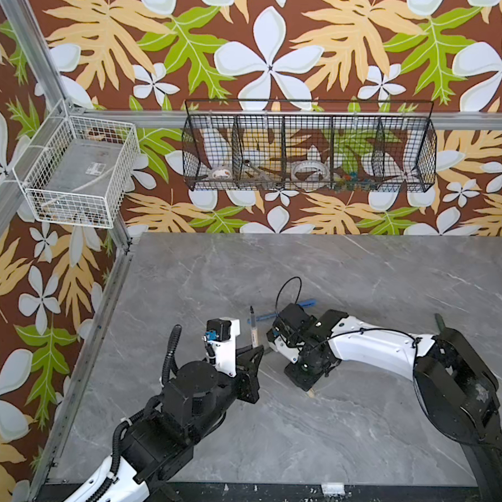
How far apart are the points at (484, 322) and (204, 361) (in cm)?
78.5
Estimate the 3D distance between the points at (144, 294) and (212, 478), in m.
0.53
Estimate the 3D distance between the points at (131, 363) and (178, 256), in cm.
34.6
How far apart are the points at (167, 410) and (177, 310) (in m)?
0.54
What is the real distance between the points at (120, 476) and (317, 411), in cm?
47.5
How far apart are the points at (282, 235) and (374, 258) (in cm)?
28.8
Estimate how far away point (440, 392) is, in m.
0.53
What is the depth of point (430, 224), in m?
1.23
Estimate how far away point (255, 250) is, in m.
1.21
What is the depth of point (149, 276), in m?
1.15
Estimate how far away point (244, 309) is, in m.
1.07
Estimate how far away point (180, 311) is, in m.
1.07
